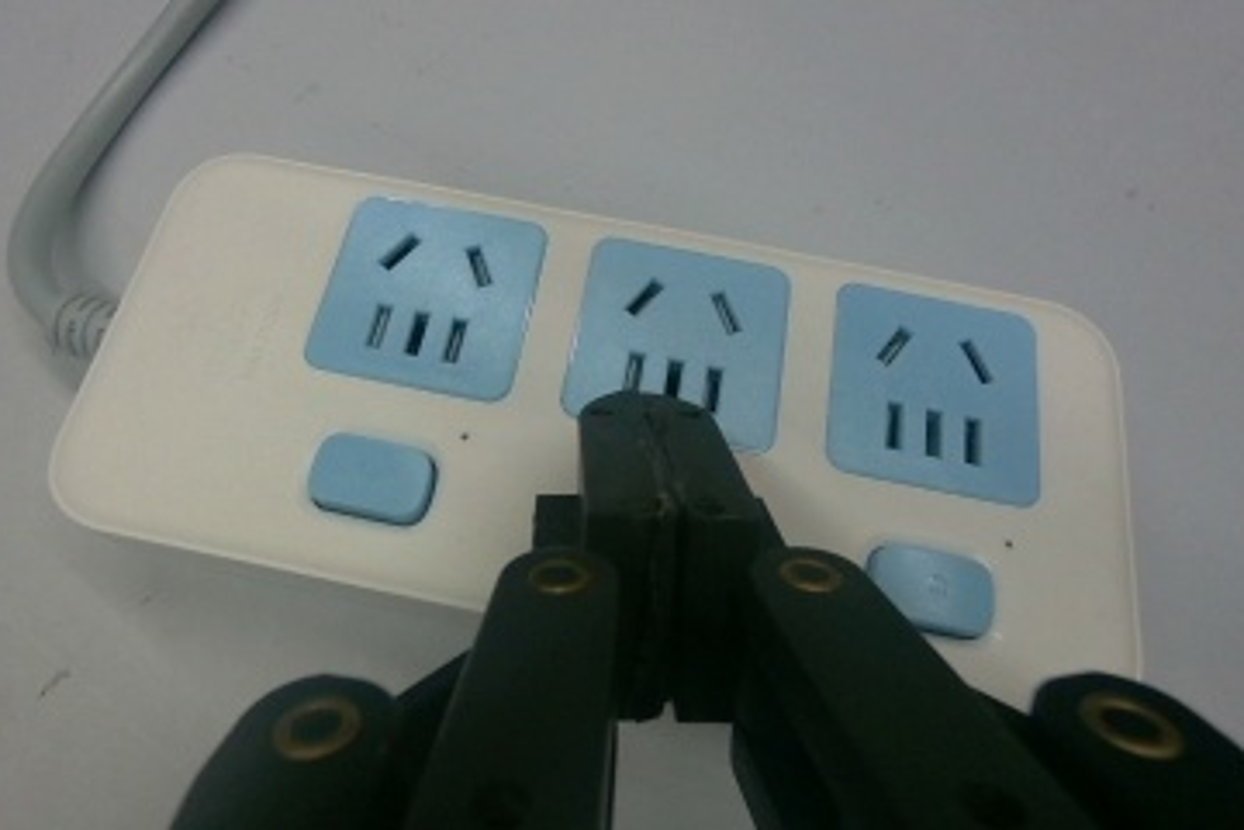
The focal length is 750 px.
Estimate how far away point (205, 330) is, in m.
0.122
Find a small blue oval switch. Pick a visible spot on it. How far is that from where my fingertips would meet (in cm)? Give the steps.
Where the fingertips would meet: pixel (631, 458), depth ≈ 11.2 cm
Small blue oval switch: pixel (371, 475), depth ≈ 11.2 cm
Forward = object depth − fingertip depth = 11.2 − 11.2 = 0.0 cm
Right of the fingertips ≈ -3.9 cm
Down from the fingertips ≈ 0.3 cm
Total distance = √(forward² + right² + down²) = √(0.0² + (-3.9)² + 0.3²) = 3.9 cm
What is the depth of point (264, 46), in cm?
18.2
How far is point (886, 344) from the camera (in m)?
0.124
